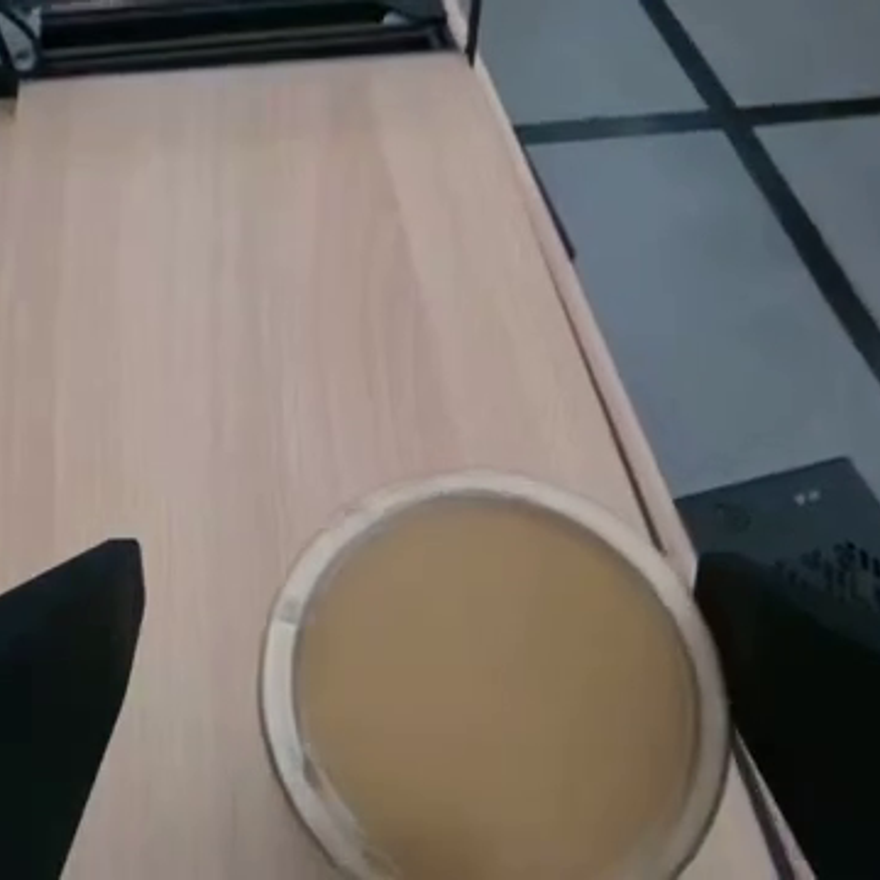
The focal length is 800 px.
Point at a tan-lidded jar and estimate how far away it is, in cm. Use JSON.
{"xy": [492, 673], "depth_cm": 10.2}
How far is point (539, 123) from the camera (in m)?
1.80
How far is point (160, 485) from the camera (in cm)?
23.9
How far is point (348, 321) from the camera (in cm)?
27.4
